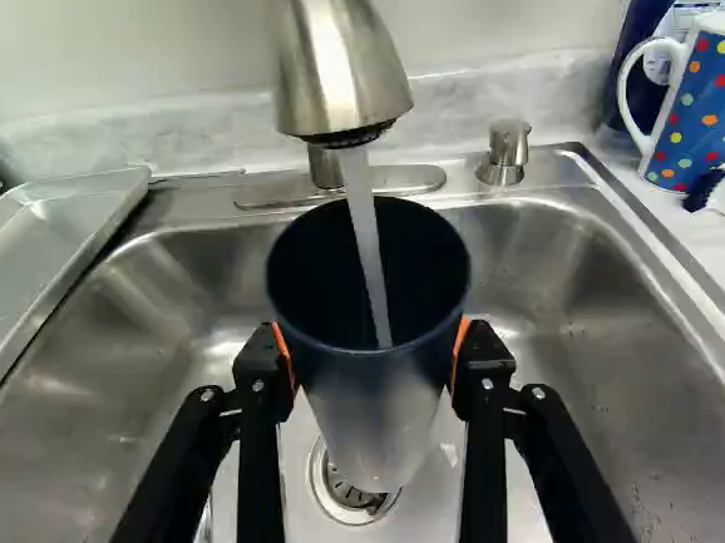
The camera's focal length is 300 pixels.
Input: Depth of the metal soap pump from the viewer? Roughly is fine. Spell it out.
Output: Thirty-three centimetres.
Input: Is it the faucet or the drain that's farther from the camera?
Output: The drain.
Input: Let me know whether the metal soap pump exceeds 2 centimetres in width.
Output: Yep.
